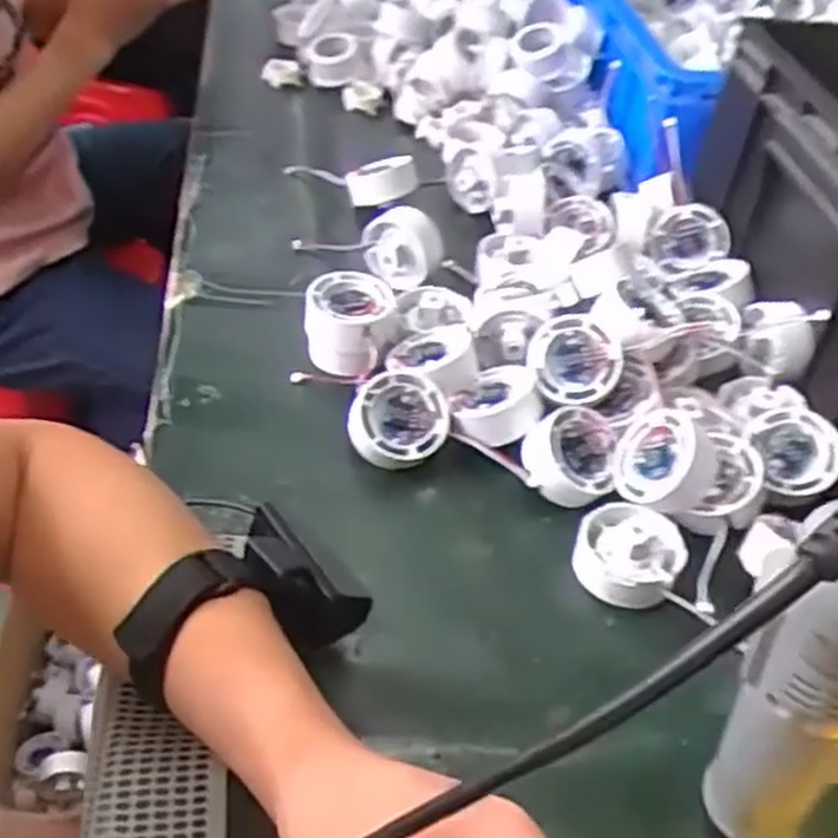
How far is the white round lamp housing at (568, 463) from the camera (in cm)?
51.6
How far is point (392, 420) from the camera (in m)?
0.51
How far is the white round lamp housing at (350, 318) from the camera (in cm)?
57.5
